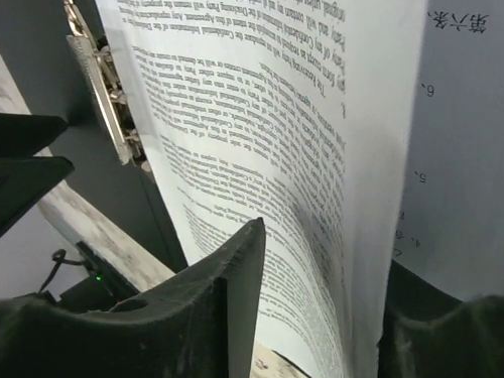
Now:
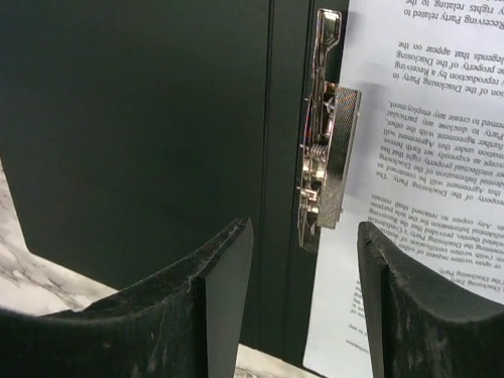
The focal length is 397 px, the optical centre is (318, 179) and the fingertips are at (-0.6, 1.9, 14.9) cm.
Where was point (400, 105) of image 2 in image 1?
[136, 47]
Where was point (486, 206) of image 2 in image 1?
[216, 143]
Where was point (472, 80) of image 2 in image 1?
[153, 16]
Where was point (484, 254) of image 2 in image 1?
[238, 193]
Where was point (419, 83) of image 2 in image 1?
[133, 24]
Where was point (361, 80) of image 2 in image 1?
[106, 26]
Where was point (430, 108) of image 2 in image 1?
[146, 48]
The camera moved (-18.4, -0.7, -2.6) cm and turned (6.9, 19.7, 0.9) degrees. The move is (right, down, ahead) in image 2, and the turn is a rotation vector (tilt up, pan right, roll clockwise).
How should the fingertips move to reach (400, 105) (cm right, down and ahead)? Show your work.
Match in image 1: (136, 47)
Lens distortion: small
With the camera's turn undone = (136, 47) rotated by (-6.9, -19.7, -0.9) degrees = (-60, 76)
Disparity in x = -60 - 400 = -460 px
Pixels from centre = -60 - 318 = -378 px
Depth = (focal length * move right - pixels from centre * move ahead) / disparity = (397 * (-18.4) - (-378) * (-2.6)) / (-460) = (-7304.8 - 982.8) / (-460) = -8287.6 / (-460) = 18.0 cm
Right of the camera = (x - centre x) * depth / focal length = (400 - 318) * 18.0 / 397 = 3.7 cm
Down from the camera = (y - centre y) * depth / focal length = (105 - 179) * 18.0 / 397 = -3.4 cm
From the fingertips = (right, down, depth) - fingertips = (3.7, -3.4, 18.0) - (-0.6, 1.9, 14.9) = (4.3, -5.3, 3.1) cm
Between the fingers? no
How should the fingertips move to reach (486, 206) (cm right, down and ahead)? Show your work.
Match in image 1: (216, 143)
Lens distortion: small
With the camera's turn undone = (216, 143) rotated by (-6.9, -19.7, -0.9) degrees = (49, 192)
Disparity in x = 49 - 486 = -437 px
Pixels from centre = 49 - 318 = -269 px
Depth = (focal length * move right - pixels from centre * move ahead) / disparity = (397 * (-18.4) - (-269) * (-2.6)) / (-437) = (-7304.8 - 699.4) / (-437) = -8004.2 / (-437) = 18.3 cm
Right of the camera = (x - centre x) * depth / focal length = (486 - 318) * 18.3 / 397 = 7.7 cm
Down from the camera = (y - centre y) * depth / focal length = (206 - 179) * 18.3 / 397 = 1.2 cm
From the fingertips = (right, down, depth) - fingertips = (7.7, 1.2, 18.3) - (-0.6, 1.9, 14.9) = (8.3, -0.7, 3.4) cm
Between the fingers? no
